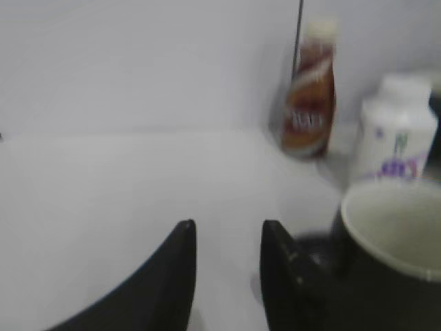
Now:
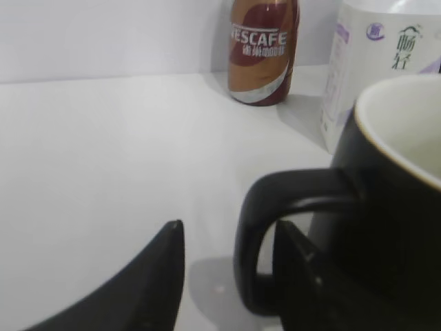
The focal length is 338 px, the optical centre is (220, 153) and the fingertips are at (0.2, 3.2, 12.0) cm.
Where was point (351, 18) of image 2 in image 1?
[366, 121]
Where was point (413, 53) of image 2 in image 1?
[405, 147]
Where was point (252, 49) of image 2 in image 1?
[299, 122]
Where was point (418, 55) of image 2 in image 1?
[409, 148]
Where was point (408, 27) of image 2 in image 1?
[401, 133]
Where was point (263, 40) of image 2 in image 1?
[307, 118]
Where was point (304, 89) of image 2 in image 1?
[340, 146]
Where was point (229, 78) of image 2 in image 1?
[282, 137]
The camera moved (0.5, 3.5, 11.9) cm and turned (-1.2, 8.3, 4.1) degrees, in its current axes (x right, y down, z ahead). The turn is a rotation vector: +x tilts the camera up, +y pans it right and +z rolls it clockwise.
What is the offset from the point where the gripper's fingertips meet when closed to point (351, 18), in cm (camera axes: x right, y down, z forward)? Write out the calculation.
In image 1: (366, 121)
Lens distortion: small
Without the rotation = (366, 121) rotated by (1.2, -8.3, -4.1) degrees = (309, 107)
Parallax in y = 107 - 18 = 89 px
Pixels from centre = 107 - 153 = -46 px
Depth = (focal length · move down - pixels from centre · move ahead) / parallax = (338 · 3.5 - (-46) · 11.9) / 89 = (1183 - (-547.4)) / 89 = 1730.4 / 89 = 19.4 cm
Right of the camera = (x - centre x) · depth / focal length = (351 - 220) · 19.4 / 338 = 7.5 cm
Down from the camera = (y - centre y) · depth / focal length = (18 - 153) · 19.4 / 338 = -7.7 cm
Offset = (right, down, depth) - fingertips = (7.5, -7.7, 19.4) - (0.2, 3.2, 12.0) = (7.3, -10.9, 7.4) cm
Between the fingers? no
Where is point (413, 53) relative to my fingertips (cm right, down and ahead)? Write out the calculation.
In image 1: (405, 147)
Lens distortion: small
Without the rotation = (405, 147) rotated by (1.2, -8.3, -4.1) degrees = (345, 130)
Parallax in y = 130 - 53 = 77 px
Pixels from centre = 130 - 153 = -23 px
Depth = (focal length · move down - pixels from centre · move ahead) / parallax = (338 · 3.5 - (-23) · 11.9) / 77 = (1183 - (-273.7)) / 77 = 1456.7 / 77 = 18.9 cm
Right of the camera = (x - centre x) · depth / focal length = (413 - 220) · 18.9 / 338 = 10.8 cm
Down from the camera = (y - centre y) · depth / focal length = (53 - 153) · 18.9 / 338 = -5.6 cm
Offset = (right, down, depth) - fingertips = (10.8, -5.6, 18.9) - (0.2, 3.2, 12.0) = (10.6, -8.8, 6.9) cm
Between the fingers? no
